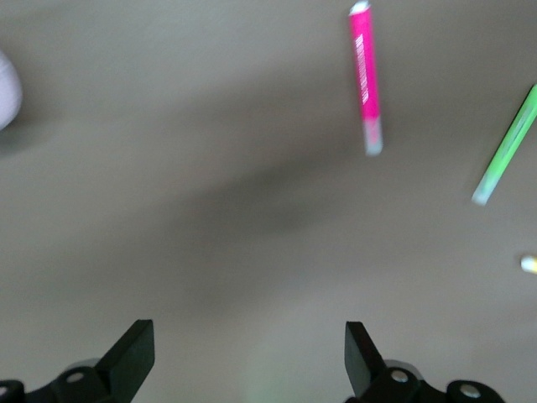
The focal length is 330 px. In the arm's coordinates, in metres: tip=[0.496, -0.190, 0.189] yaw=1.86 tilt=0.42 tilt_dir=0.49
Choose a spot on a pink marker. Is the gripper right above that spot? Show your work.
Pink marker: at (361, 18)
Spot straight below the gripper: (242, 178)
Error right in the image ≈ 0.108 m
Error up in the image ≈ 0.139 m
Image right, in the arm's axes = (cos(yaw), sin(yaw)) = (cos(1.86), sin(1.86)) = (-0.285, 0.958)
Image up, in the arm's axes = (-sin(yaw), cos(yaw)) = (-0.958, -0.285)
Move = error right × image right + error up × image up = 0.108 × (-0.285, 0.958) + 0.139 × (-0.958, -0.285) = (-0.164, 0.064) m
New position = tip + move = (0.496, -0.190) + (-0.164, 0.064) = (0.332, -0.126) m
Distance to move = √((-0.164)² + 0.064²) = 0.176 m
Lined up (within 0.02 m)? 0.176 ≥ 0.02, so no
